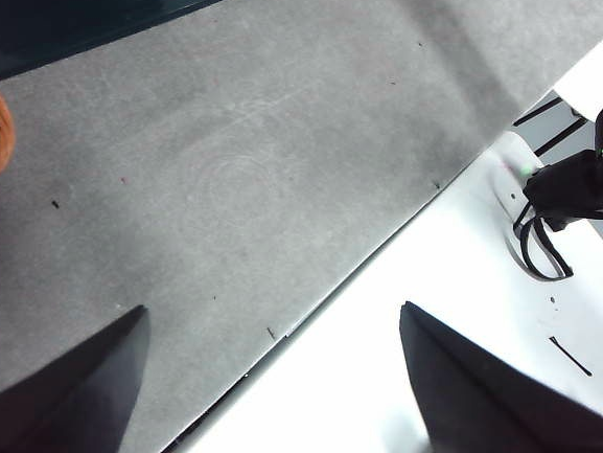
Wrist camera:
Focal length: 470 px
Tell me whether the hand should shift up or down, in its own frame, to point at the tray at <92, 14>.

up

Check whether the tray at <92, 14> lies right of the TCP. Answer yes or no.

no

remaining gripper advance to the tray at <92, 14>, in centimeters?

25.3 cm

